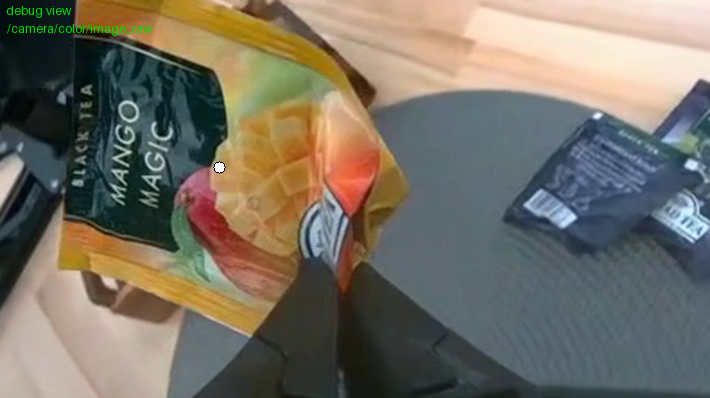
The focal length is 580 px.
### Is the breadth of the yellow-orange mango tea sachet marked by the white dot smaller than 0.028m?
no

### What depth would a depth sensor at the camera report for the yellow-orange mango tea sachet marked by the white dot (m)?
0.109

